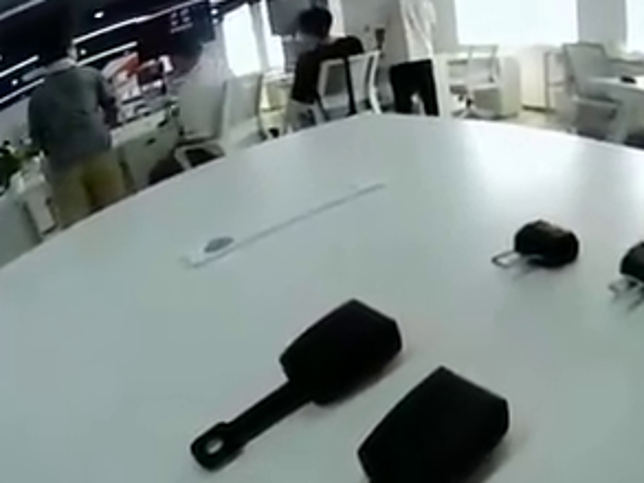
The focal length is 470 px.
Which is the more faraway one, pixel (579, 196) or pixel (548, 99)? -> Pixel (548, 99), I'd say.
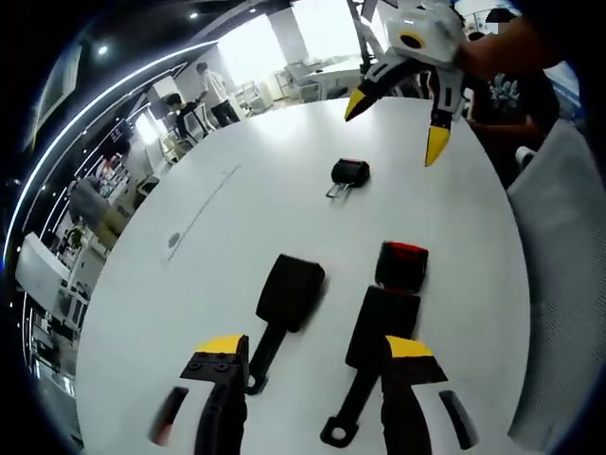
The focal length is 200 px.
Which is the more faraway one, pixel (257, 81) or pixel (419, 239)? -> Pixel (257, 81), I'd say.
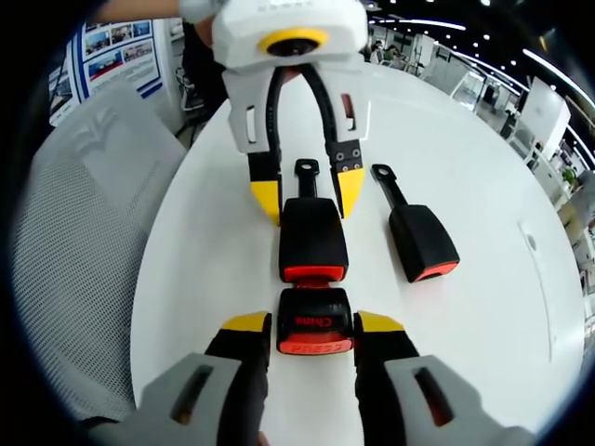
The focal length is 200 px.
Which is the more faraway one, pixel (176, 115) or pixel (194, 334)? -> Pixel (176, 115), I'd say.
